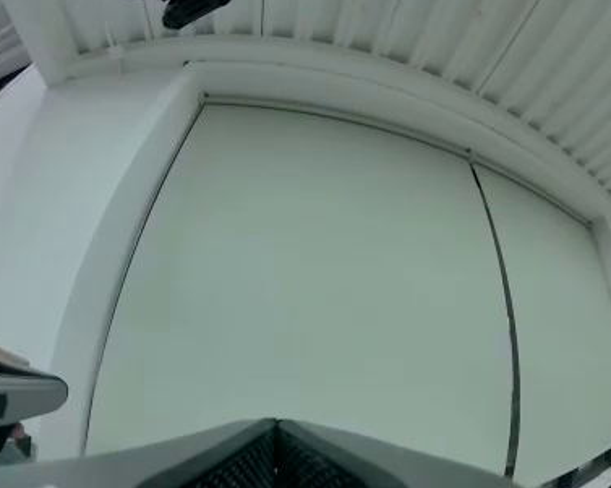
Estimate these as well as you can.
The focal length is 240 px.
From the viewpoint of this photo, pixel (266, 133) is 127.7 cm away.
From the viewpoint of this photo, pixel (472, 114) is 142.7 cm away.
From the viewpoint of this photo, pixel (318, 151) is 126.2 cm away.
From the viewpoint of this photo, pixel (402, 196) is 120.8 cm away.
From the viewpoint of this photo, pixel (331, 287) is 89.5 cm away.
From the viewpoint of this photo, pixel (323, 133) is 134.9 cm away.
